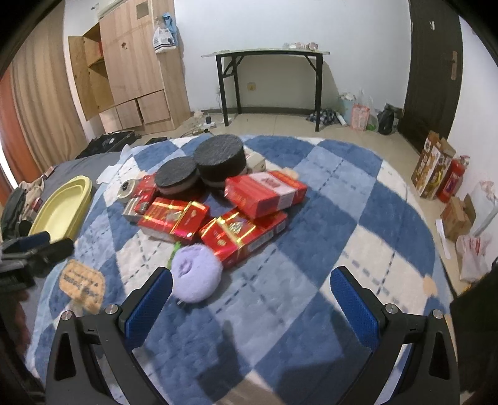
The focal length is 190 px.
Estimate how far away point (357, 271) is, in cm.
17.8
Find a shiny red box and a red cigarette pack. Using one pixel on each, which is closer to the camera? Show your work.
Shiny red box: pixel (263, 193), depth ≈ 20.1 cm
Red cigarette pack: pixel (168, 220), depth ≈ 23.8 cm
Depths: 20.1 < 23.8
Answer: shiny red box
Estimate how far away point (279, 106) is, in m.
1.876
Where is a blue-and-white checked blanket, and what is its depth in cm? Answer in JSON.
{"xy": [272, 338], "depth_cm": 15.4}
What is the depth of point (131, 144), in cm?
175.4
